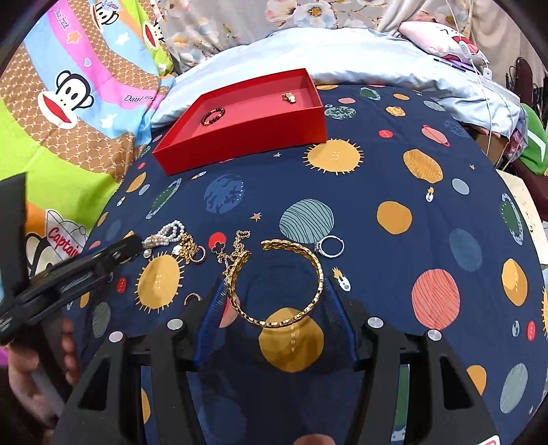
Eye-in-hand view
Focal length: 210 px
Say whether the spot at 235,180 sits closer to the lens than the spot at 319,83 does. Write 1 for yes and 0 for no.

1

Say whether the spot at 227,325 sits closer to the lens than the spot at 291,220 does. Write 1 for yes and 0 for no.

1

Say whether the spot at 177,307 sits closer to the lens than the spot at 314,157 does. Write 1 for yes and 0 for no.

1

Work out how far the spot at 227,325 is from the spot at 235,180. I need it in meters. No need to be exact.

0.16

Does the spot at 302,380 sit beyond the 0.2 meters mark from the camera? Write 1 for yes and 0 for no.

0

